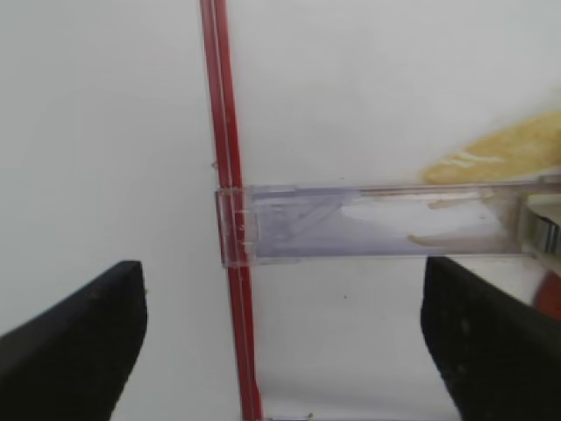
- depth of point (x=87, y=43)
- 0.187m
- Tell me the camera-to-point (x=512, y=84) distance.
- 0.176m
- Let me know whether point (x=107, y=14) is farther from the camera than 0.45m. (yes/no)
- No
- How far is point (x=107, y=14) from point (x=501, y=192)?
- 0.186m
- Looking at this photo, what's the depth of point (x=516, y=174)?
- 0.188m
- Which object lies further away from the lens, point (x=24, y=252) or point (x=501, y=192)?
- Point (x=24, y=252)
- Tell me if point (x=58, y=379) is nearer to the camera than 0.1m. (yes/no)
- Yes
